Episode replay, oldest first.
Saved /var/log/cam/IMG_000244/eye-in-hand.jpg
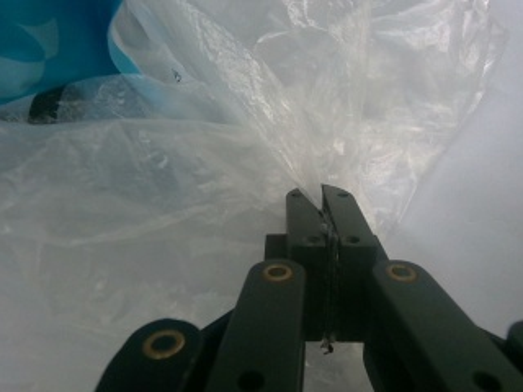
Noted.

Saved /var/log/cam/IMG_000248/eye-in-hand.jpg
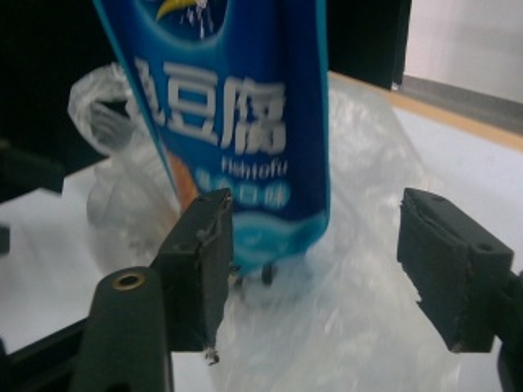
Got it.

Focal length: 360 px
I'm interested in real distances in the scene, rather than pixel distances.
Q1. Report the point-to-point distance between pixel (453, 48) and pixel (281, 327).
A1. 170.1 centimeters.

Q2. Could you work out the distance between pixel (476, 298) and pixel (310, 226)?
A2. 13.7 centimeters.

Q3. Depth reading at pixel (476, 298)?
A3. 6.7 centimeters.

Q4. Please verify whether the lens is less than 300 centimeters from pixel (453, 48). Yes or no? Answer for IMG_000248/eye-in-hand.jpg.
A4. Yes.

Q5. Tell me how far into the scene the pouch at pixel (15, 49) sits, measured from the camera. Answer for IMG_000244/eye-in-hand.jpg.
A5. 8.6 centimeters.

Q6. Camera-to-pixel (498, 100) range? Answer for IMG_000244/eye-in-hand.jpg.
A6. 14.1 centimeters.

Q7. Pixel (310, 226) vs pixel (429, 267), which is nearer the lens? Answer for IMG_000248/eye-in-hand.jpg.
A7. Pixel (429, 267).

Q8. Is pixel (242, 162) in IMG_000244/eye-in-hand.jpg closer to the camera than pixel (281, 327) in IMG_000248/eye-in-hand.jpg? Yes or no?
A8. Yes.

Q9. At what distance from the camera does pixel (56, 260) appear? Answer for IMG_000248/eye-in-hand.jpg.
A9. 32.0 centimeters.

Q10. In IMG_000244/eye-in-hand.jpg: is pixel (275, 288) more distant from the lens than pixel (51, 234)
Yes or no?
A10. No.

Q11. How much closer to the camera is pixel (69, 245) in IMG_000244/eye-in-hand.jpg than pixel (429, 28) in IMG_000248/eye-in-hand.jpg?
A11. 145.3 centimeters.

